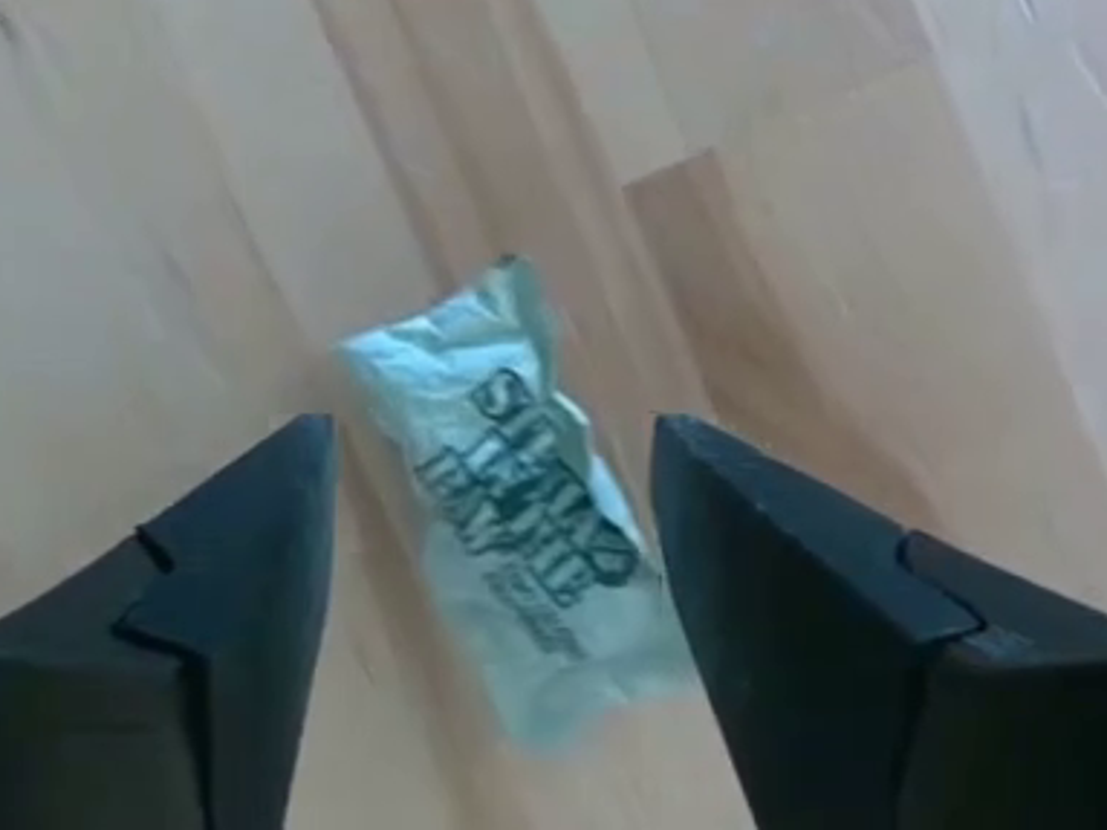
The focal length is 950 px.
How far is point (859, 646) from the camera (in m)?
0.065
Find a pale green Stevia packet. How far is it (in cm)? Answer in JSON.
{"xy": [550, 588], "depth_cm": 11.8}
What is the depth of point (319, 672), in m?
0.121
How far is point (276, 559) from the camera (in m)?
0.079
